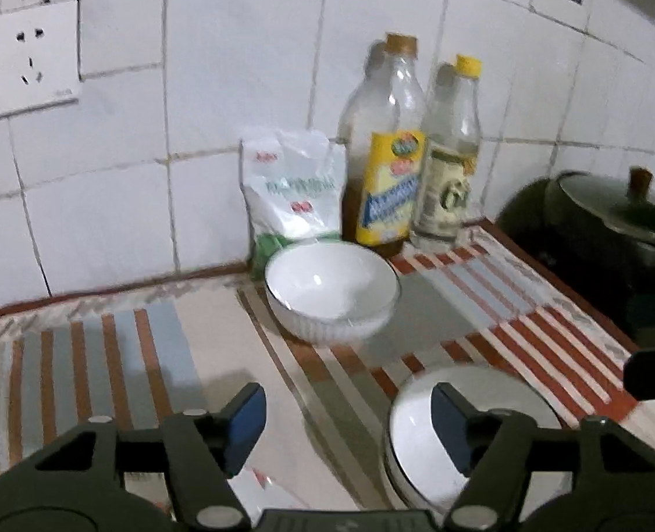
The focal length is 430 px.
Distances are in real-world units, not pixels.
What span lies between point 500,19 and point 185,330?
1.733 feet

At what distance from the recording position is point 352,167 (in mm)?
467

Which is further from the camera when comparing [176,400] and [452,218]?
[452,218]

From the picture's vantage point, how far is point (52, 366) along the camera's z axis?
0.33 m

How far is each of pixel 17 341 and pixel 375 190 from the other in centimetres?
40.5

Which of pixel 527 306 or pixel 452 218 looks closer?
pixel 527 306

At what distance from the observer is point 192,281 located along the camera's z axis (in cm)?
45.2

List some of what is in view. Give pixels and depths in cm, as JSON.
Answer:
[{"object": "smaller white ribbed bowl", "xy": [332, 289], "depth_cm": 43.1}, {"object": "lid", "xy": [625, 222], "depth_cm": 47.6}]

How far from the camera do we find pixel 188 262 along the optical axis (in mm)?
474

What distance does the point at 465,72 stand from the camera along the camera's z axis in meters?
0.44

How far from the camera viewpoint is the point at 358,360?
38.4 cm

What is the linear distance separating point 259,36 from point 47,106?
0.21 meters

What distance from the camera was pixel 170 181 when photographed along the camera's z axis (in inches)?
16.27

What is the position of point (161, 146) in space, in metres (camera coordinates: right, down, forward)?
(-0.161, -0.116, 0.388)

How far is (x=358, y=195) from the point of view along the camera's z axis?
0.47 metres

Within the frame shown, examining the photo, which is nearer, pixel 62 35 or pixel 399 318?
pixel 62 35

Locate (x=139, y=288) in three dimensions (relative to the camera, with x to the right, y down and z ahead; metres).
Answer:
(-0.203, 0.022, 0.439)

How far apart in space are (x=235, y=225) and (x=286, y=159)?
3.70 inches
